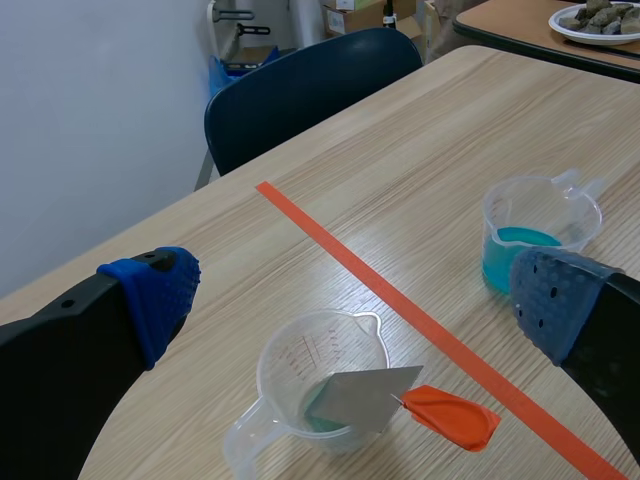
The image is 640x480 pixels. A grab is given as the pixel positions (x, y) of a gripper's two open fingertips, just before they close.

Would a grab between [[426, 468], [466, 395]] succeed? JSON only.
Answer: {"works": true}

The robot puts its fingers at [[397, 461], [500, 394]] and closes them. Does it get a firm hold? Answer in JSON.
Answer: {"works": true}

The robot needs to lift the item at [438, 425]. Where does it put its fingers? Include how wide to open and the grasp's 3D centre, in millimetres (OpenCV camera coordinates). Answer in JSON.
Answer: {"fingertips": [[422, 468], [458, 391]], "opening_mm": 43, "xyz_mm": [59, 91, 196]}

